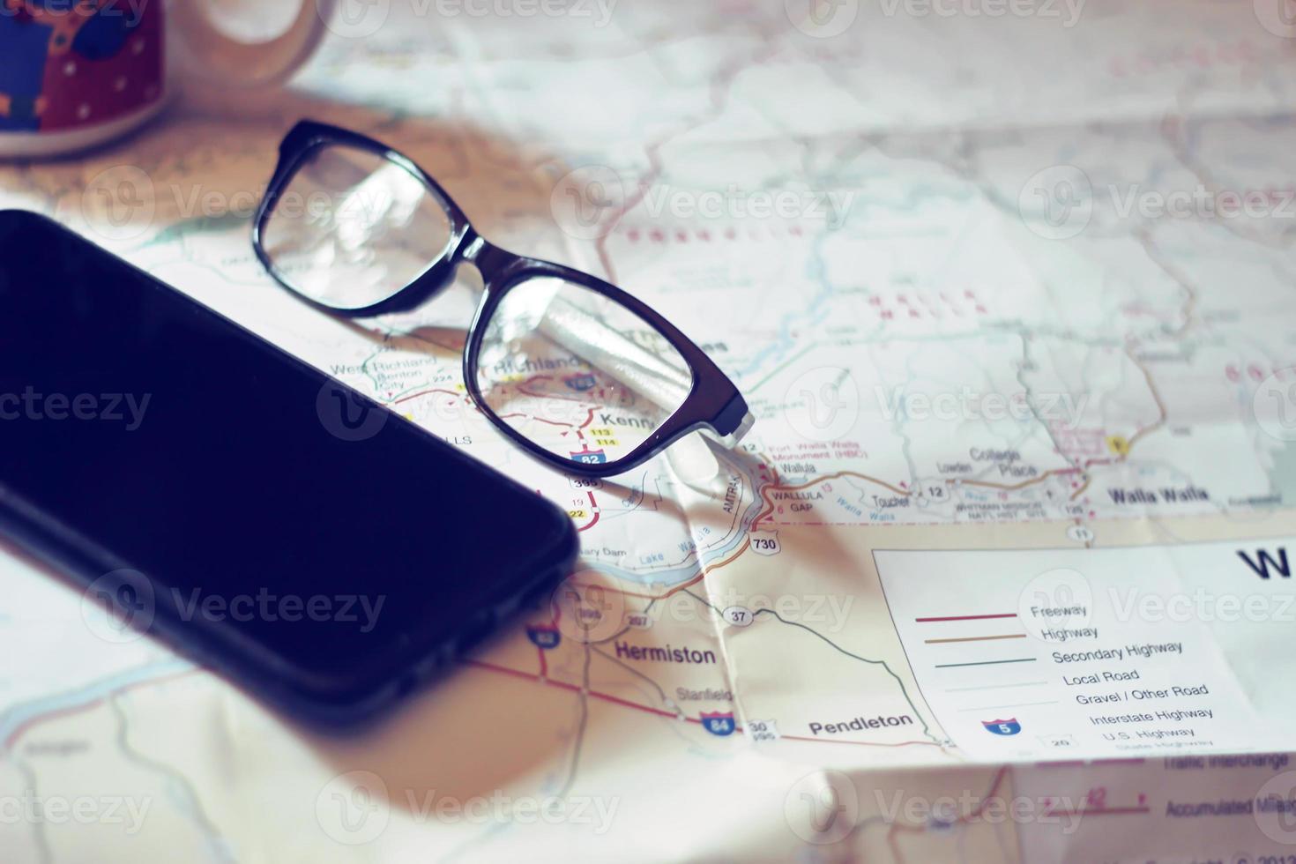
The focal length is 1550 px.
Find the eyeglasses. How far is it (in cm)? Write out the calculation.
Pixel: (521, 319)
Edges: (276, 175), (735, 443)
Apparent size = sqrt((735 - 276)**2 + (443 - 175)**2) = 532 px
Real size ~ 13.2 cm
Distance = focal length * real size / apparent size = 1550 * 13.2 / 532 = 38.5 cm
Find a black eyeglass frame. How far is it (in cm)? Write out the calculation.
Pixel: (496, 284)
Edges: (279, 163), (738, 439)
Apparent size = sqrt((738 - 279)**2 + (439 - 163)**2) = 536 px
Real size ~ 13.2 cm
Distance = focal length * real size / apparent size = 1550 * 13.2 / 536 = 38.2 cm
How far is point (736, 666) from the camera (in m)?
0.321
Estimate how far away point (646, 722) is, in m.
0.309
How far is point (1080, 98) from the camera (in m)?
0.489
